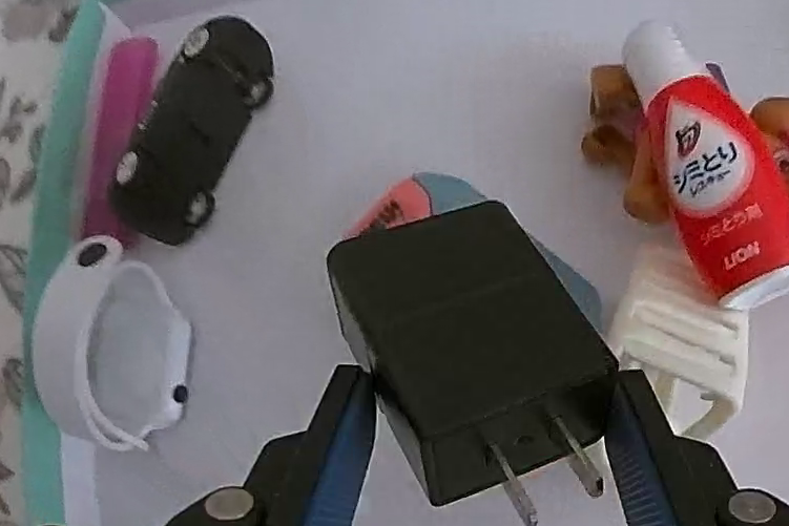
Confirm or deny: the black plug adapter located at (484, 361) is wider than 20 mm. Yes
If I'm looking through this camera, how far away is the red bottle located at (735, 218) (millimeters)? 132 mm
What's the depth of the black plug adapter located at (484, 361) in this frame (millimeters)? 109 mm
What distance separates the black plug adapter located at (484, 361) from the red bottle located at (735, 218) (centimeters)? 6.4 cm
